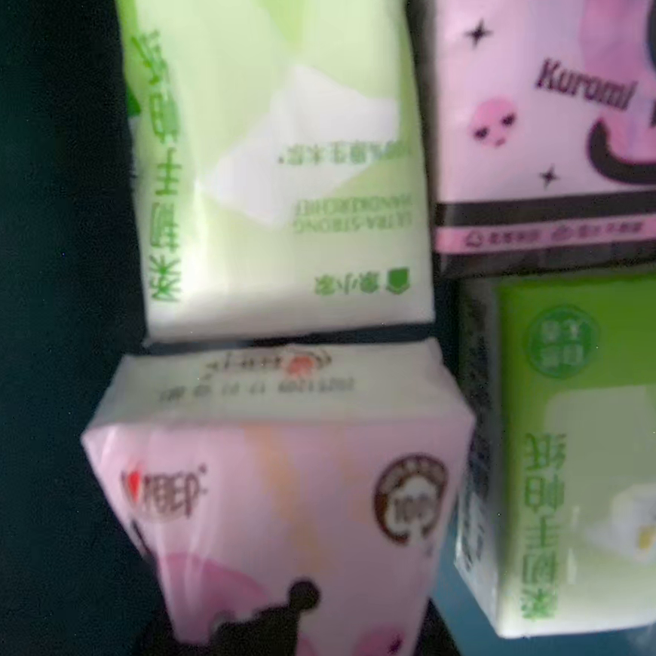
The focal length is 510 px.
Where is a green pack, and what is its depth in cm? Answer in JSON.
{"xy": [624, 372], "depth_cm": 8.9}
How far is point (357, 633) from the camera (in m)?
0.069
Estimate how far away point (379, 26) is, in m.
0.075
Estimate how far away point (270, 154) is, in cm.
7.9
